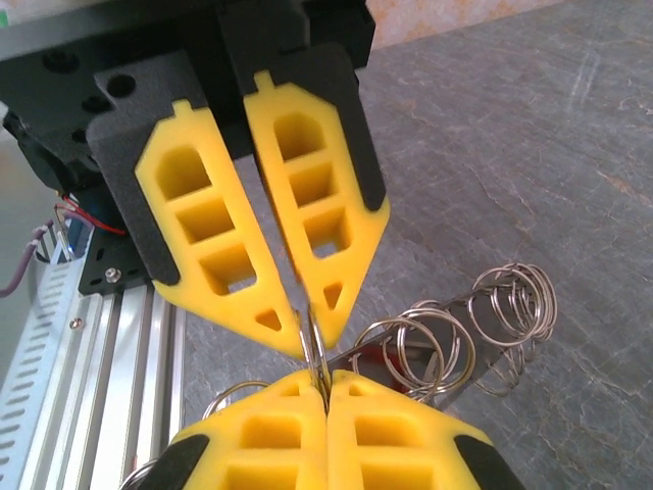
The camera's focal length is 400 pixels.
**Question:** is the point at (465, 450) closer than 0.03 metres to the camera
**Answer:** no

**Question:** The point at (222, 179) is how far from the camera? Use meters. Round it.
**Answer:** I'd say 0.09 metres.

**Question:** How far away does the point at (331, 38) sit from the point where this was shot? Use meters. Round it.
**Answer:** 0.12 metres from the camera.

